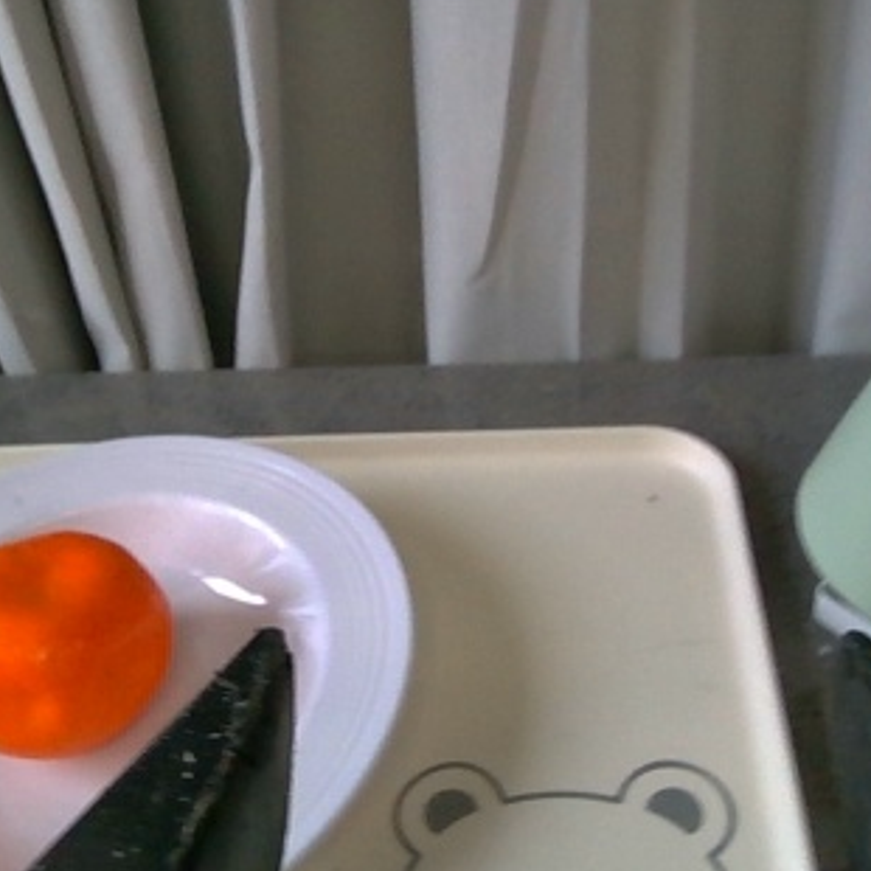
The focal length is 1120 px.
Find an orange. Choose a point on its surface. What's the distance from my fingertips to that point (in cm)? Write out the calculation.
Where the fingertips would meet: pixel (552, 663), depth ≈ 10.0 cm
Orange: pixel (49, 636), depth ≈ 34.0 cm
Forward = object depth - fingertip depth = 34.0 - 10.0 = 24.0 cm
Right of the fingertips ≈ -13.4 cm
Down from the fingertips ≈ 4.6 cm
Straight-line distance = √(forward² + right² + down²) = √(24.0² + (-13.4)² + 4.6²) = 27.9 cm
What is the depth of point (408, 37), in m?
0.46
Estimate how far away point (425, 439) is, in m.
0.49
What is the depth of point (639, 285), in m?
0.52
